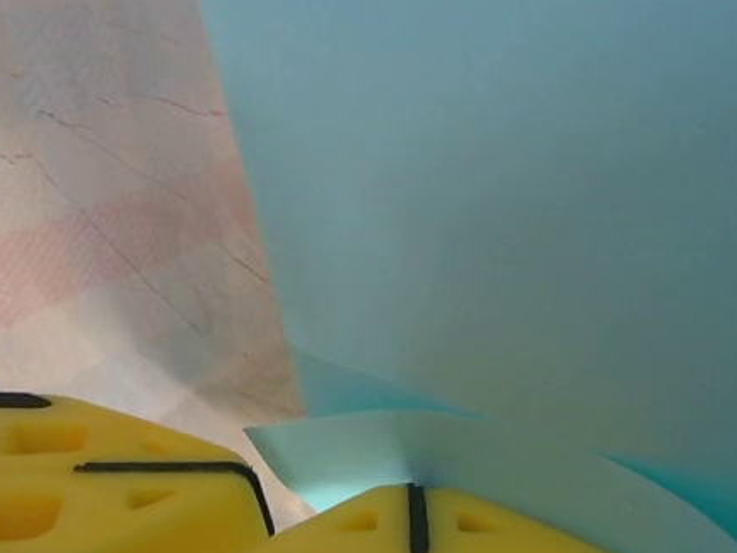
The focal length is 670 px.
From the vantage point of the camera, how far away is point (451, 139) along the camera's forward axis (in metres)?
0.07

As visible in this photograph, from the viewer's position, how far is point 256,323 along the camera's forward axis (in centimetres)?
10.7

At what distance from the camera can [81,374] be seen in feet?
0.60

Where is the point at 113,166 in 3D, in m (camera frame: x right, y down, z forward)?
(-0.045, -0.019, 0.121)

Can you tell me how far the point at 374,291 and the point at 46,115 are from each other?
86 mm

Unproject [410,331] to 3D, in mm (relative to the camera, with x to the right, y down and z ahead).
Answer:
(5, 7, 82)

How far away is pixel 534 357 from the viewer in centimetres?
6.9

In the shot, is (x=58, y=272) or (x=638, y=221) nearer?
(x=638, y=221)

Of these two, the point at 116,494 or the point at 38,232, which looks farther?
the point at 38,232

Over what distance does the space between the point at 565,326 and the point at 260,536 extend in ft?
0.17

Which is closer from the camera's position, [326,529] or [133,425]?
[326,529]

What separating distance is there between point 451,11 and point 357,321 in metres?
0.04

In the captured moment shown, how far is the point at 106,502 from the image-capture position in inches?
3.17

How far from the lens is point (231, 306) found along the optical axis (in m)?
0.11

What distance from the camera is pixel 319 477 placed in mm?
105

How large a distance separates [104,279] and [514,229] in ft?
0.35

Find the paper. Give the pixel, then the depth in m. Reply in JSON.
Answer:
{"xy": [591, 133], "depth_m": 0.055}

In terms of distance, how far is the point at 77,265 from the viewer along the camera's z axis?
0.15m
